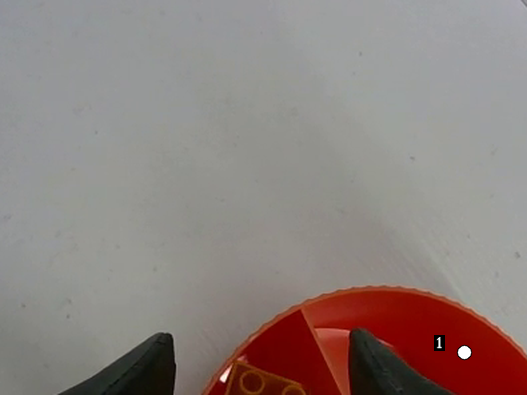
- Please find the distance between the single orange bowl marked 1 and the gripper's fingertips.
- 3.6 in
